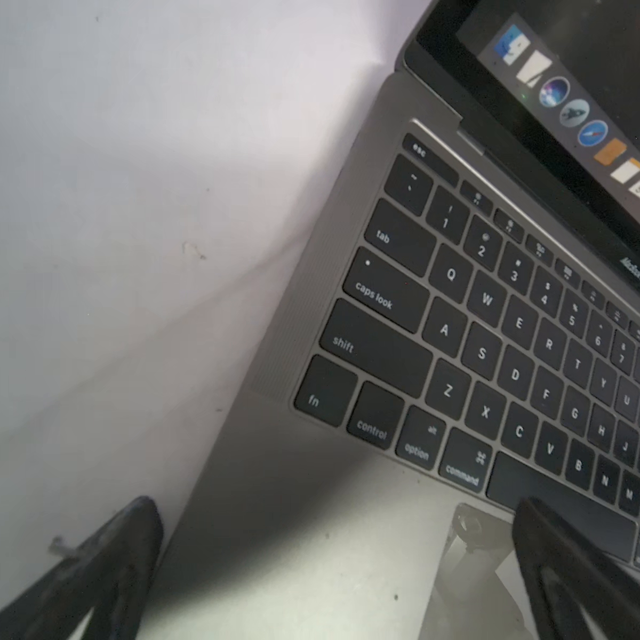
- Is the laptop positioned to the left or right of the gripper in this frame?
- right
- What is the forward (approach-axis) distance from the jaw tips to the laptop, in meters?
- 0.087 metres
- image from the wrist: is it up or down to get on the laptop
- up
